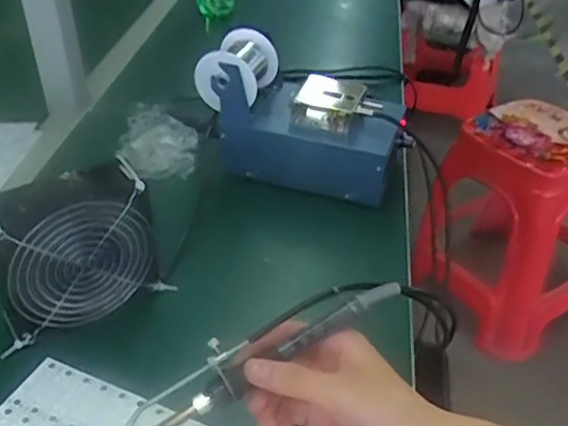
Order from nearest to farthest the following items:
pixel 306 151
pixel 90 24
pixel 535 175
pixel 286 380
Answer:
pixel 286 380 → pixel 306 151 → pixel 535 175 → pixel 90 24

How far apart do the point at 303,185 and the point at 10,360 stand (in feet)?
1.057

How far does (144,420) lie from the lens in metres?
0.465

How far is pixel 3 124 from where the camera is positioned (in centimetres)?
80.1

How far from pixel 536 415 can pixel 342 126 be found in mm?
992

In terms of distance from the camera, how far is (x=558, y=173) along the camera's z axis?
134.0 cm

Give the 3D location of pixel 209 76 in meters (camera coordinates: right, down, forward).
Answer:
(-0.075, -0.137, 0.659)

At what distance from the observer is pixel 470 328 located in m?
1.434

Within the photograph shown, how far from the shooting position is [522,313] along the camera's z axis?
4.828 feet

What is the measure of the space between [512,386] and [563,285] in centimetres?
30.8

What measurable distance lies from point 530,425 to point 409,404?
3.618ft

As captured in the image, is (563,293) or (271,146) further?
(563,293)

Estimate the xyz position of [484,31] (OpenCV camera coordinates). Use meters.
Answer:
(0.611, -0.554, 1.997)

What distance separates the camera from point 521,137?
143.6 cm

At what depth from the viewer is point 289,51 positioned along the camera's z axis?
57.04 inches

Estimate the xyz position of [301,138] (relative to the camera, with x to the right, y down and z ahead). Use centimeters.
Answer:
(1.7, -7.4, 65.2)

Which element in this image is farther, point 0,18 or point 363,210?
point 0,18

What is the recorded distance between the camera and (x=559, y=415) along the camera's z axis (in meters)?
1.373

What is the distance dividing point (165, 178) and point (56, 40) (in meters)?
0.221

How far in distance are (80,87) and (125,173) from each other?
0.349m

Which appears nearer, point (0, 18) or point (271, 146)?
point (271, 146)

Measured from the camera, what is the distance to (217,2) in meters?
1.129

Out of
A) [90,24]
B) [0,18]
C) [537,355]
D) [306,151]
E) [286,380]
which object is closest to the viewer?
[286,380]
